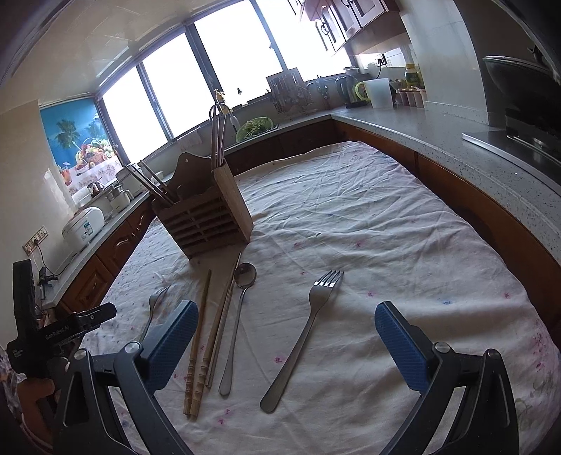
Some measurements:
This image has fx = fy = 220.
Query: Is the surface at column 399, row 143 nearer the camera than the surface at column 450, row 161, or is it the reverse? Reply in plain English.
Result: The surface at column 450, row 161 is the nearer one.
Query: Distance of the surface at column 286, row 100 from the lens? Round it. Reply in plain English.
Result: Around 139 centimetres.
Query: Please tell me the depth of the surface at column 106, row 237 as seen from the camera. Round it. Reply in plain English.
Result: 96 centimetres from the camera.
